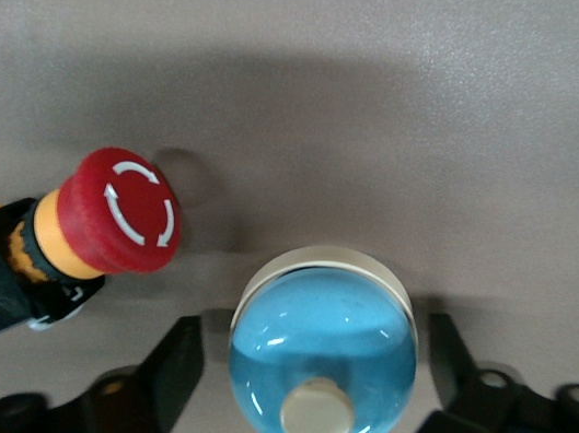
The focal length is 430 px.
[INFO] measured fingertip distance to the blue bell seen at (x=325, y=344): 2 in.
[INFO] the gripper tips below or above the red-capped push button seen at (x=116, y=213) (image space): Below.
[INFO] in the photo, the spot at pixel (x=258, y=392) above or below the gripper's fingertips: Below.
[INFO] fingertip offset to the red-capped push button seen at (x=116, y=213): 2 in left, 2 in up, 2 in back.
